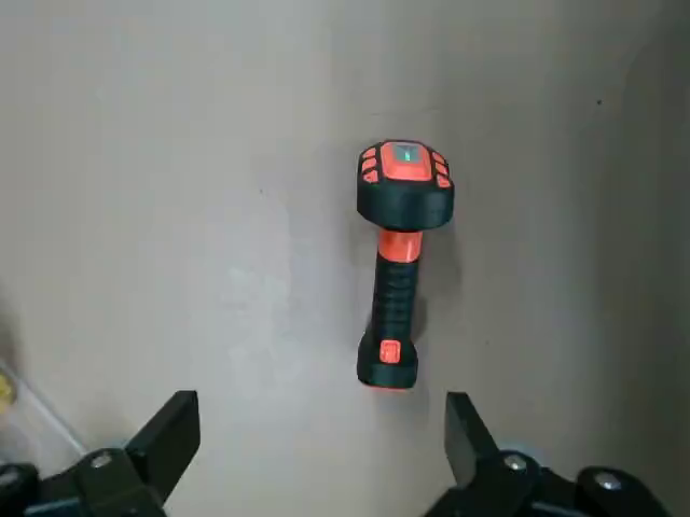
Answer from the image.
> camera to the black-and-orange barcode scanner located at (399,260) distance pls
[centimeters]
30.8 cm
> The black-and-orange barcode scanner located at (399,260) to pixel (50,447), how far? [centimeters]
40.3 cm
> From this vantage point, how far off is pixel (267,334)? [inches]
15.6 in
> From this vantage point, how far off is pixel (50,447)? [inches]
16.5 in
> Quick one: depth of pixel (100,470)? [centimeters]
9.5 cm
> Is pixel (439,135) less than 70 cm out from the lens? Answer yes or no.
yes
